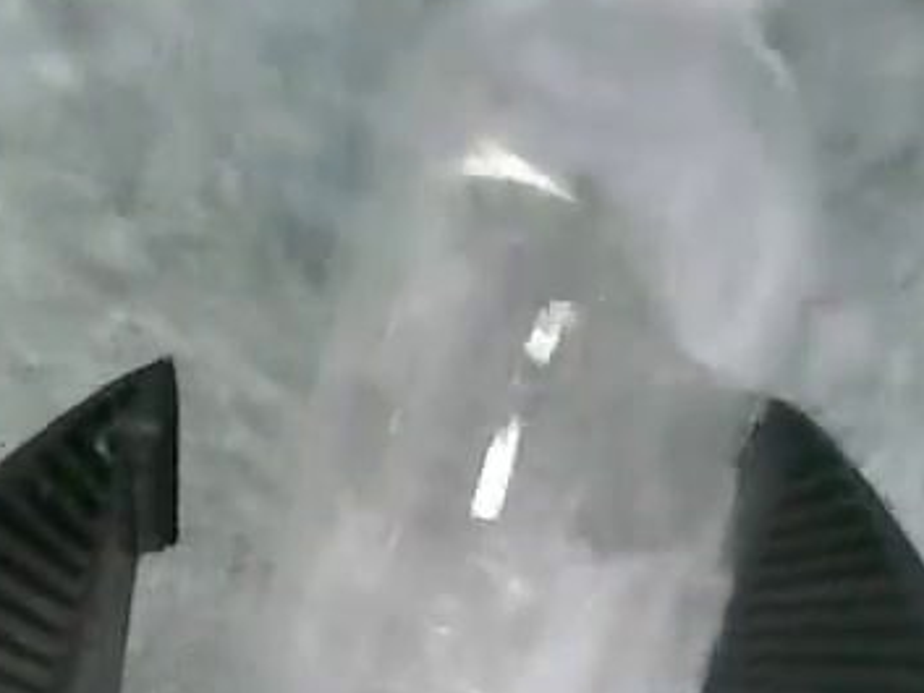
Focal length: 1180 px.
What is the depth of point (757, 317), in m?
0.136
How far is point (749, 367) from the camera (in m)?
0.139
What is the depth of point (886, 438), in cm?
14.2
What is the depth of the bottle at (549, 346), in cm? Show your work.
True size ≈ 5.1 cm
Endpoints: (343, 294), (757, 400)
Apparent size = sqrt((757 - 343)^2 + (400 - 294)^2) = 427 px
Distance = focal length * true size / apparent size = 1180 * 5.1 / 427 = 14.1 cm
